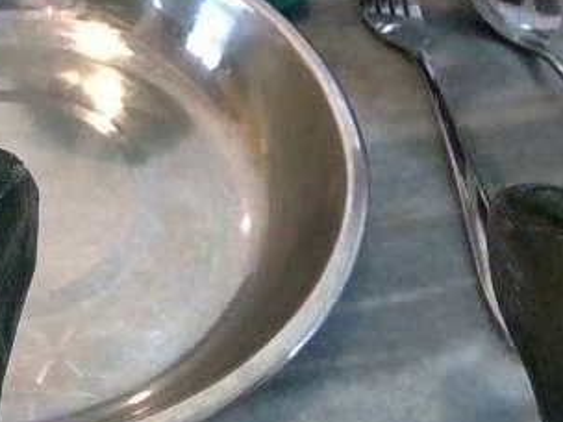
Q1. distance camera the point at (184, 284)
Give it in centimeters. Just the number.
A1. 17.7

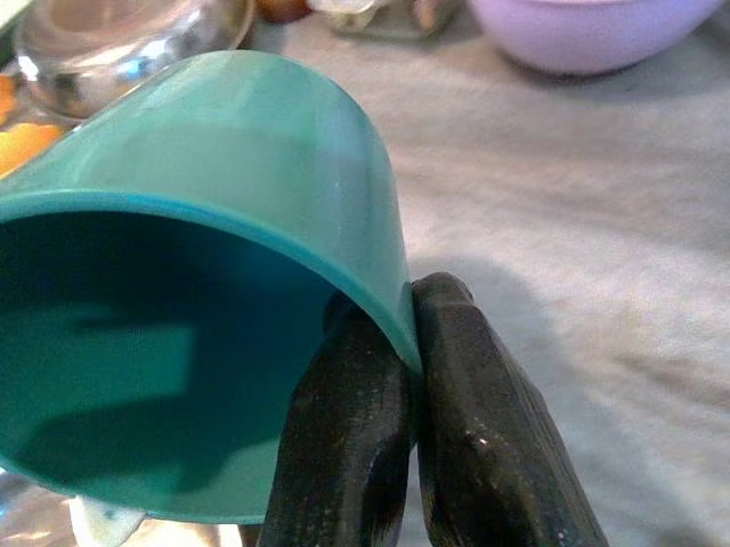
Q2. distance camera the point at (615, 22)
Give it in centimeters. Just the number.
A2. 19.8

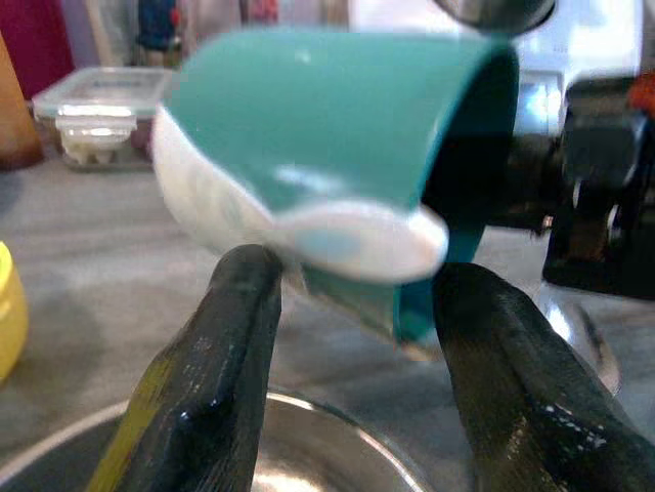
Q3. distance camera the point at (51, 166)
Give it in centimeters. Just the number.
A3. 37.3

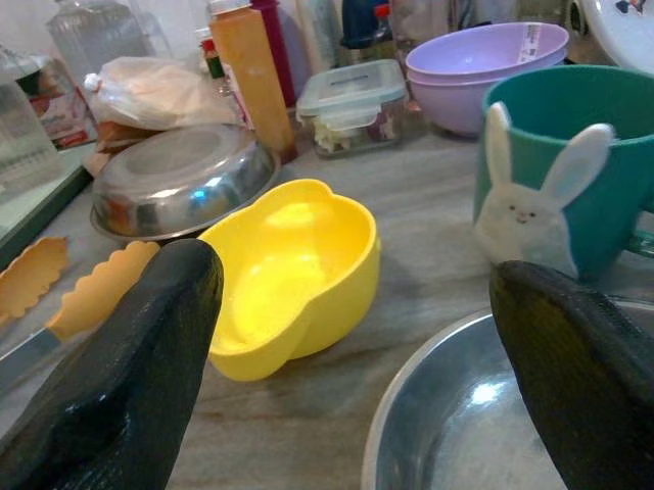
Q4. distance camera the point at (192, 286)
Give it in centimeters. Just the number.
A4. 8.0

